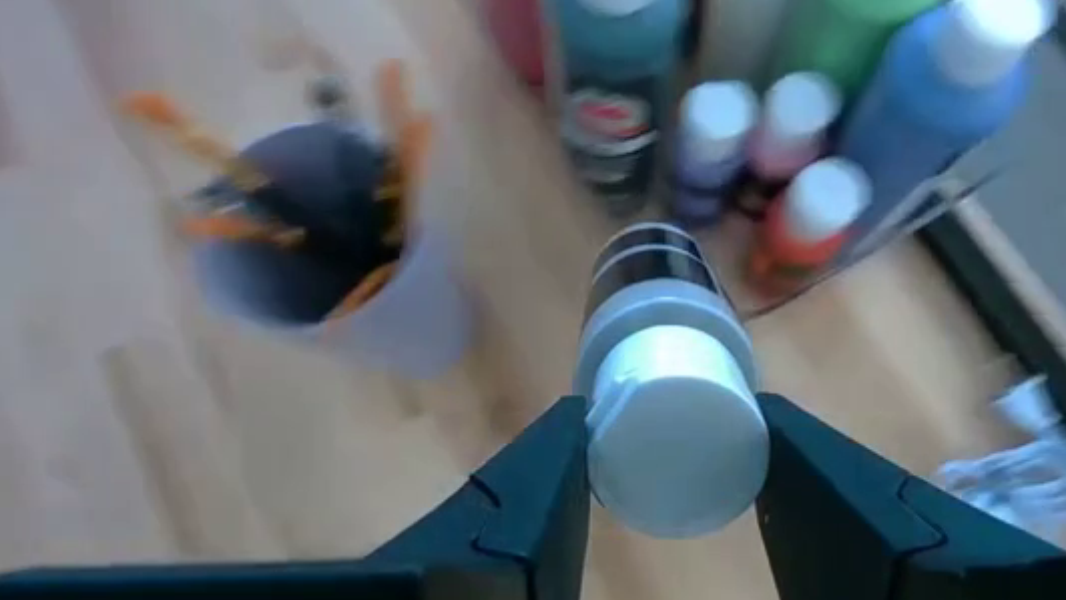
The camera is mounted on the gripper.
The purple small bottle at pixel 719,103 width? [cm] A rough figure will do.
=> Approx. 3 centimetres
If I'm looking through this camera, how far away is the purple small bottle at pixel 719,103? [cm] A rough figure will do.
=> Approx. 26 centimetres
